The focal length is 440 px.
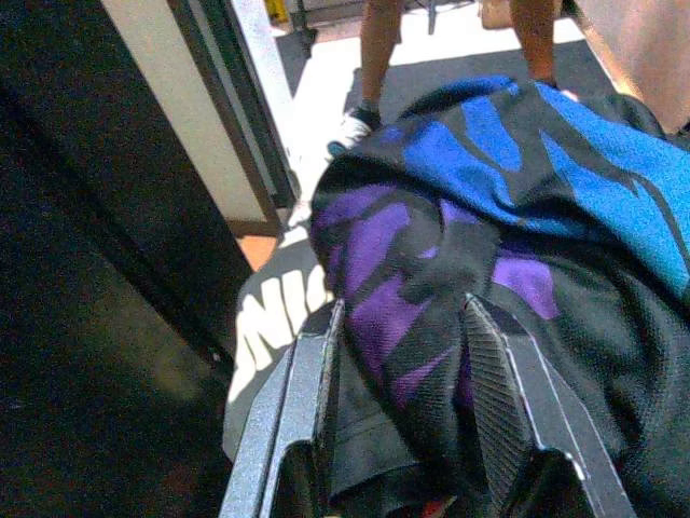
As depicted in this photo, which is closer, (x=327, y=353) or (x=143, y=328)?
(x=327, y=353)

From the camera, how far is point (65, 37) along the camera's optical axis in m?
0.226

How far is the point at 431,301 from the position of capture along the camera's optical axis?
13.2 cm

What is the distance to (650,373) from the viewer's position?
10.3 centimetres

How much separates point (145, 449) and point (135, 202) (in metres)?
0.147

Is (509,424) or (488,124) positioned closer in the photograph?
(509,424)

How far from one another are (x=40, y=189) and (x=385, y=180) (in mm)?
157

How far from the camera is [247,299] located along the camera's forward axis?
280mm

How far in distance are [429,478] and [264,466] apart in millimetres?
113

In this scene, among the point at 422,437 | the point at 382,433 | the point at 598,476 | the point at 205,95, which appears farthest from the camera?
the point at 205,95

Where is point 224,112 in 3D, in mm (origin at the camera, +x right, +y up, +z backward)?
(-249, 306, -886)

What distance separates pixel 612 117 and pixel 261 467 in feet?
0.579

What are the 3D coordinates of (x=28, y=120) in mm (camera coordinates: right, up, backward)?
(-147, 66, -201)

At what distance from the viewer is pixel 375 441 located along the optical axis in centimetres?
16.7

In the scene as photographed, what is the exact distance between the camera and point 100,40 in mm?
249

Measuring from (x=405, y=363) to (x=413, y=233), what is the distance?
4.3 centimetres

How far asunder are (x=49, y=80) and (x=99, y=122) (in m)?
0.033

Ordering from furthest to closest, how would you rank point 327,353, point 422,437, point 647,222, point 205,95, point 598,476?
point 205,95, point 422,437, point 647,222, point 327,353, point 598,476

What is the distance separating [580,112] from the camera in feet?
0.474

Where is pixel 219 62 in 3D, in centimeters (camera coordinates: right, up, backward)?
(-26.0, 41.1, -88.8)

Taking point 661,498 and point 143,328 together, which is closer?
point 661,498

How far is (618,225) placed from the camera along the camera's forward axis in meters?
0.112

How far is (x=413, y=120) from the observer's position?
0.569 ft
